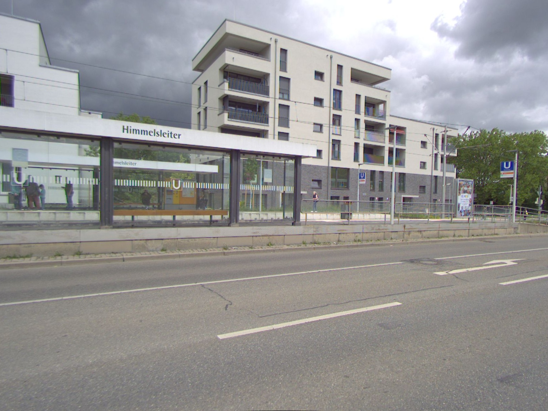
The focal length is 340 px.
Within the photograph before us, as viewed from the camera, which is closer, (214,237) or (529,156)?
(214,237)

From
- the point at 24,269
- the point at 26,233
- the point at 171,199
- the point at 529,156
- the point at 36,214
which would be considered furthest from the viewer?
the point at 529,156

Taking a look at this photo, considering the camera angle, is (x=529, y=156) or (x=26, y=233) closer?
(x=26, y=233)

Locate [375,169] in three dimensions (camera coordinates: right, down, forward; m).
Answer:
(13.30, -4.48, 43.75)

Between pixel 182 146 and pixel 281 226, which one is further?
pixel 281 226

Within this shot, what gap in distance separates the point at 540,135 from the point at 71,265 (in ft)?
269

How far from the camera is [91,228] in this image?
9023 mm

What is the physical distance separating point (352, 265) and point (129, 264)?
18.1ft

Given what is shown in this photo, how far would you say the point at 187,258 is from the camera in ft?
30.1

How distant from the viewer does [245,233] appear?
10775 millimetres

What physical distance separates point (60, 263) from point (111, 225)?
1557 mm

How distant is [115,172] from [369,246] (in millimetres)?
8533

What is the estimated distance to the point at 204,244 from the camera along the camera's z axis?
401 inches

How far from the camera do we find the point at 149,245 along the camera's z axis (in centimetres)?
941

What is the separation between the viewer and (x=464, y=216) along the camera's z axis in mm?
20484

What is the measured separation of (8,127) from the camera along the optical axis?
7.77 m

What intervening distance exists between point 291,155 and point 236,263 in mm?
4700

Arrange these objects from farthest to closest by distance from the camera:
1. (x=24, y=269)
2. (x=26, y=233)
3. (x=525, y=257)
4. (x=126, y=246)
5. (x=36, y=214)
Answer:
1. (x=36, y=214)
2. (x=525, y=257)
3. (x=126, y=246)
4. (x=26, y=233)
5. (x=24, y=269)

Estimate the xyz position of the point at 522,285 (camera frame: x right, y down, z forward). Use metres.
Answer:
(4.91, 1.52, 6.49)

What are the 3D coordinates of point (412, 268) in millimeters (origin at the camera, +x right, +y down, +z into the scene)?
(3471, 1499, 8307)

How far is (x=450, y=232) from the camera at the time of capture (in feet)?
53.1

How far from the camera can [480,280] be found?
688cm

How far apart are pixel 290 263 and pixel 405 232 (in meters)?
7.73
